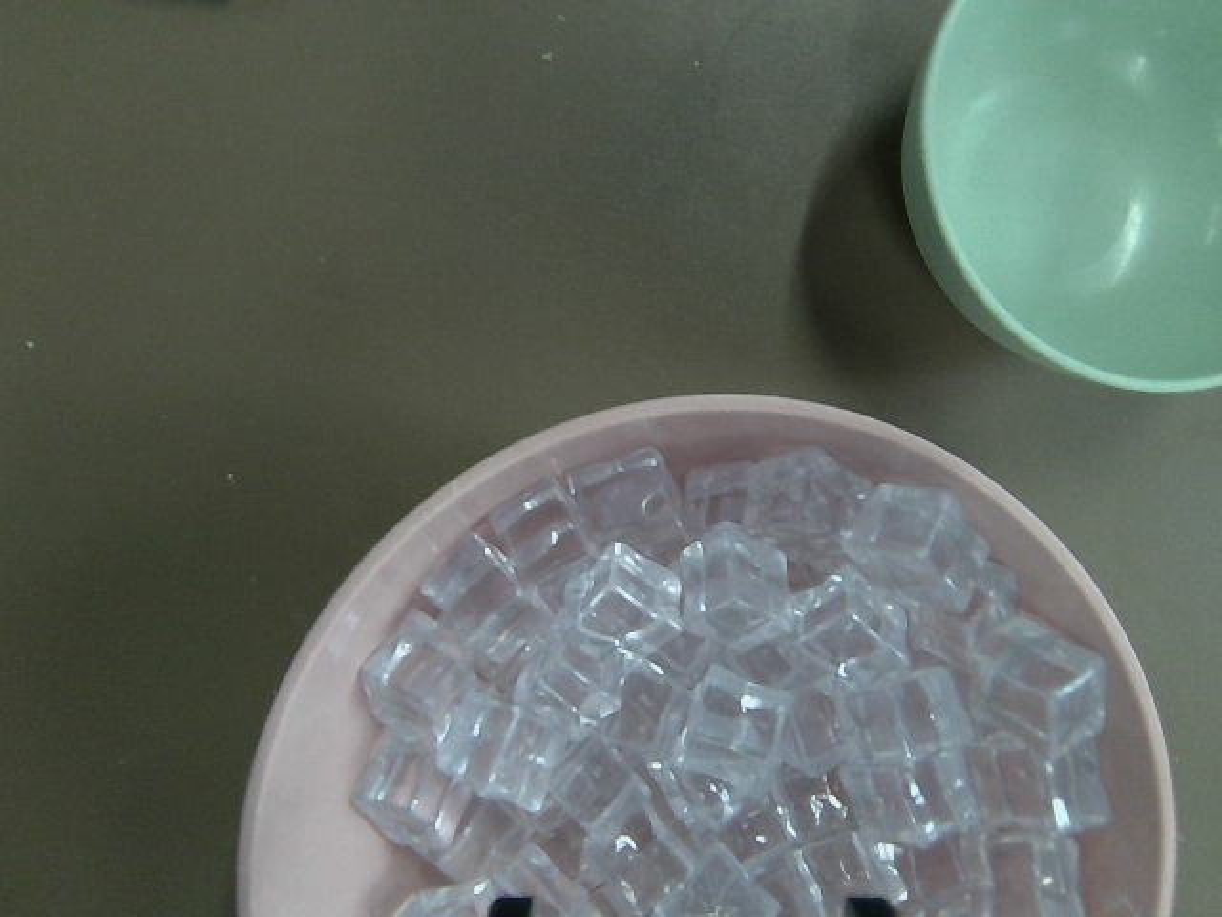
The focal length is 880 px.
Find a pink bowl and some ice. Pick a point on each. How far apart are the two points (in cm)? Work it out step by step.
Pink bowl: at (312, 860), depth ≈ 21.5 cm
Ice: at (913, 543), depth ≈ 20.1 cm
Gap across the image ≈ 16.2 cm
Depth gap = 21.5 − 20.1 = 1.4 cm
Distance = √(gap across the image² + depth gap²) = √(16.2² + 1.4²) = 16.3 cm
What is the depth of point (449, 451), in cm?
27.7
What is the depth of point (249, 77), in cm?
26.8
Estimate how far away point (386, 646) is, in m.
0.220
